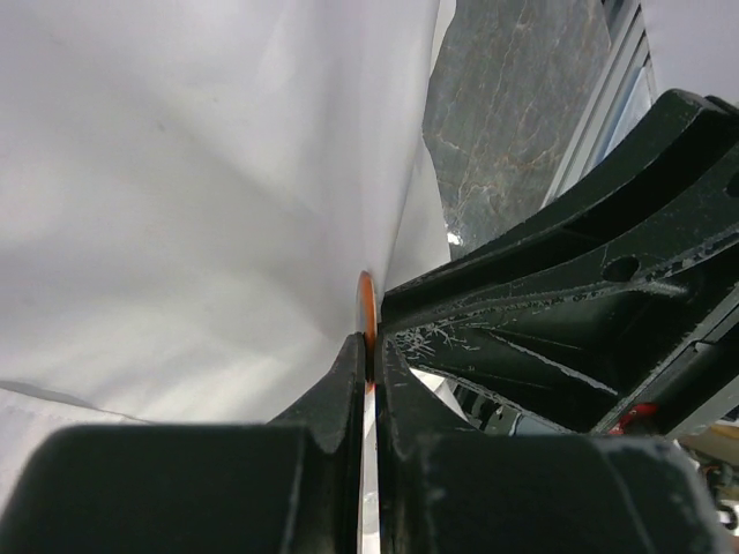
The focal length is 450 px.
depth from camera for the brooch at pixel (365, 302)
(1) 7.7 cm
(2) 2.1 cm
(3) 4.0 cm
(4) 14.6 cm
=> (4) 14.6 cm
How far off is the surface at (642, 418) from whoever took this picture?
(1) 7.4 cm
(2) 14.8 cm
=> (2) 14.8 cm
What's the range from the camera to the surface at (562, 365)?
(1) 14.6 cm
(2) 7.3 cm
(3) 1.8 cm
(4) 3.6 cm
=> (1) 14.6 cm
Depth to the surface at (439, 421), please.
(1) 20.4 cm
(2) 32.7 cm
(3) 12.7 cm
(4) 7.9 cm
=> (4) 7.9 cm
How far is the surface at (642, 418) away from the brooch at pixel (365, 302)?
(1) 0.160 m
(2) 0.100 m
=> (2) 0.100 m
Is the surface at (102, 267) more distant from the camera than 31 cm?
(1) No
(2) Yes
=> (1) No
